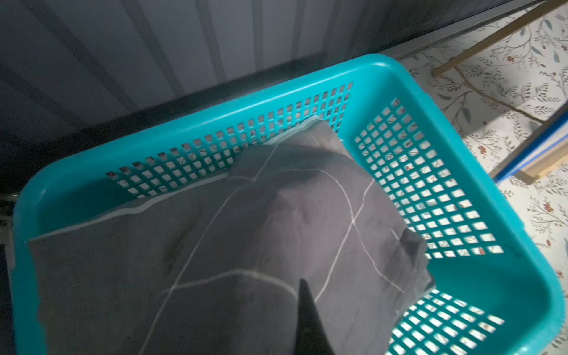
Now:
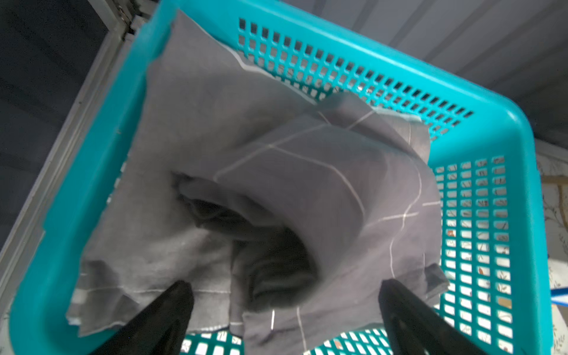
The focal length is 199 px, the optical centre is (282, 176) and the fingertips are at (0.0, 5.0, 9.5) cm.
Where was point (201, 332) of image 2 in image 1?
out of view
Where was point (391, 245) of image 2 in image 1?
[365, 248]
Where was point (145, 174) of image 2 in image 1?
out of view
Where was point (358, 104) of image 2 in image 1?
[257, 152]
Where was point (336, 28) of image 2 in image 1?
[193, 117]
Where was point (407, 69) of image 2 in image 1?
[276, 98]
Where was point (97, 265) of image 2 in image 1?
out of view
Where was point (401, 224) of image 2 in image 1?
[356, 230]
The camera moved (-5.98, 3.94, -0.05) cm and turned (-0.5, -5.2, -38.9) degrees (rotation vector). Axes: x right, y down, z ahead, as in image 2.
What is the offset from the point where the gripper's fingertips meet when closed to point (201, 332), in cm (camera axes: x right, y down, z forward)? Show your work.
Match in image 1: out of view, so can't triangulate
Estimated depth ≈ 12.0 cm
Right of the camera ≈ -4.9 cm
Down from the camera ≈ 8.8 cm
Offset = (right, down, depth) - fingertips = (-4.9, 8.8, 12.0) - (0.0, 5.0, 9.5) = (-4.9, 3.8, 2.5) cm
Would the fingertips close on that exact spot? no
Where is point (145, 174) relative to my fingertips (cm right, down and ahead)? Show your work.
Match in image 1: out of view, so can't triangulate
Estimated depth ≈ 11.3 cm
Right of the camera = (x - centre x) * depth / focal length = (145 - 282) * 11.3 / 199 = -7.8 cm
Down from the camera = (y - centre y) * depth / focal length = (174 - 176) * 11.3 / 199 = -0.1 cm
Offset = (right, down, depth) - fingertips = (-7.8, -0.1, 11.3) - (0.0, 5.0, 9.5) = (-7.8, -5.1, 1.8) cm
Would the fingertips close on that exact spot? no
